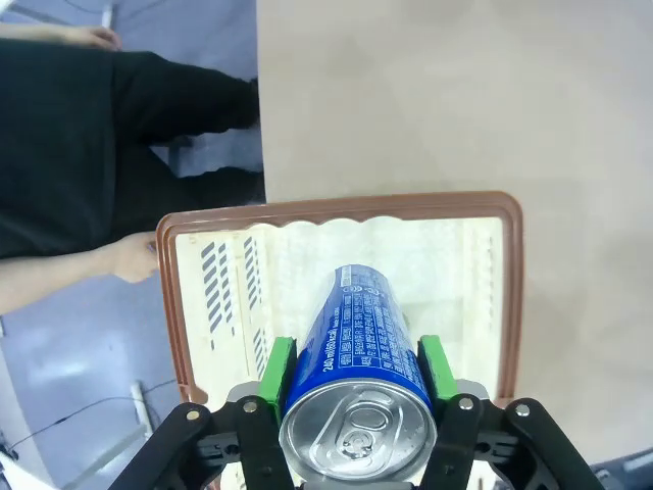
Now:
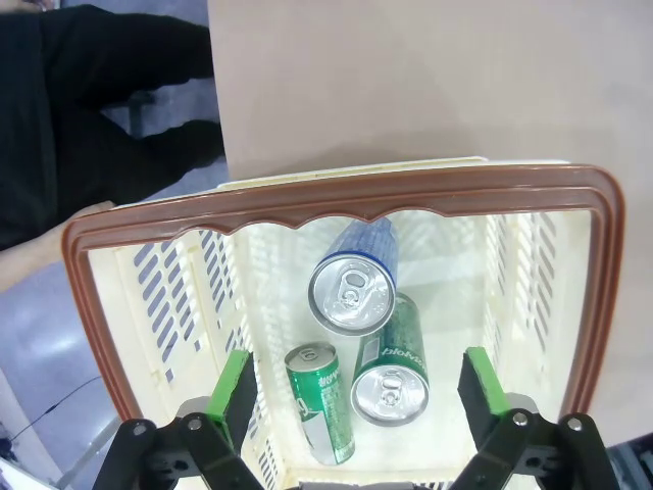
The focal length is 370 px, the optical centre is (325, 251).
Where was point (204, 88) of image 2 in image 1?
[240, 138]
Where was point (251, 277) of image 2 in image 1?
[277, 290]
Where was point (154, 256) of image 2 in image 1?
[214, 254]
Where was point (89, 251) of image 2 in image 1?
[177, 237]
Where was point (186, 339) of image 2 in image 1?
[227, 322]
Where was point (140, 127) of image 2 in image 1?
[178, 167]
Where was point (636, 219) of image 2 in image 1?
[598, 254]
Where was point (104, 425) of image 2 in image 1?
[111, 444]
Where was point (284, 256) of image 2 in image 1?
[305, 275]
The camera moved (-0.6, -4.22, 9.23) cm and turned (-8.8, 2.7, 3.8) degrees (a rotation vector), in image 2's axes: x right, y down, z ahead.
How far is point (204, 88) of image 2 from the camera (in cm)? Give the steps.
Same point in image 1: (240, 138)
Lens distortion: too large to triangulate
Depth ≈ 110.3 cm
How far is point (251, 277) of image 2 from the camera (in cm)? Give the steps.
Same point in image 1: (277, 290)
Lens distortion: small
With the camera's turn undone = (277, 290) rotated by (8.8, -2.7, -3.8) degrees = (260, 237)
Parallax in y = 237 - 277 = -40 px
Pixels from centre = 237 - 251 = -14 px
Depth = (focal length · move down - pixels from centre · move ahead) / parallax = (370 · (-4.22) - (-14) · 9.23) / (-40) = (-1561.4 - (-129.22)) / (-40) = -1432.18 / (-40) = 35.8 cm
